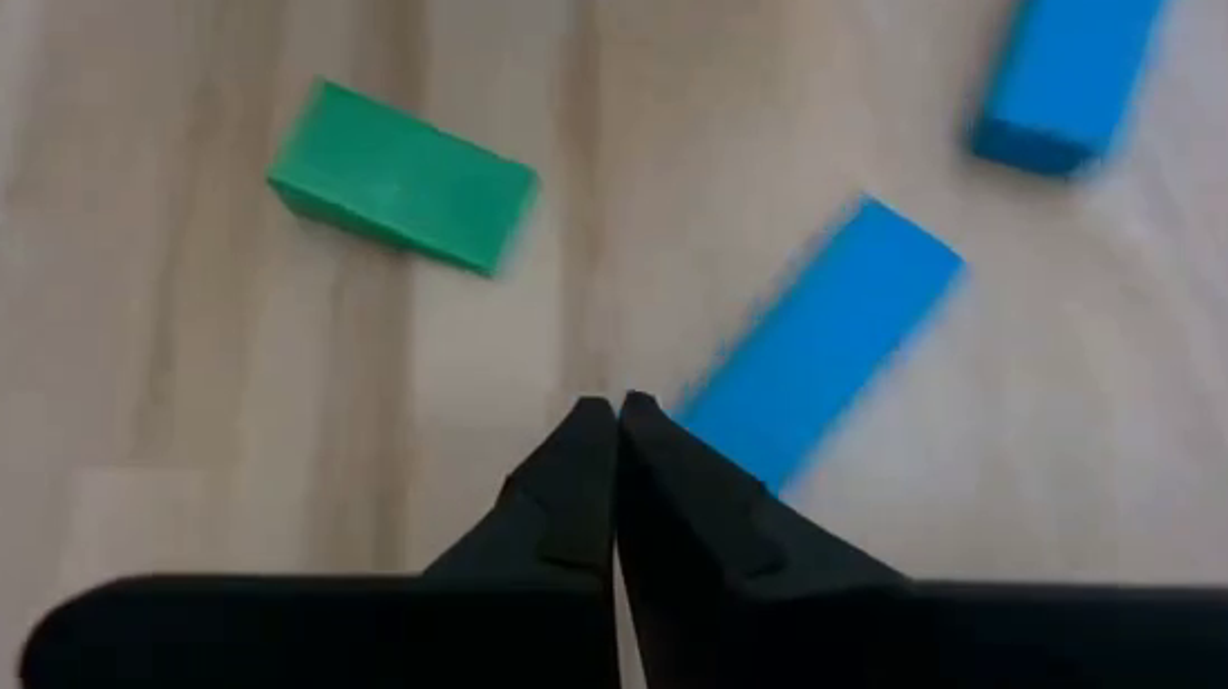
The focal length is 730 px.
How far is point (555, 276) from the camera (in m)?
0.174
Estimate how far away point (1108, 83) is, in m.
0.144
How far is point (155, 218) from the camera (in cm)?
20.6
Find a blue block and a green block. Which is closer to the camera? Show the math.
Blue block: at (1070, 68), depth ≈ 14.7 cm
Green block: at (374, 173), depth ≈ 17.5 cm
Depths: 14.7 < 17.5
Closer: blue block
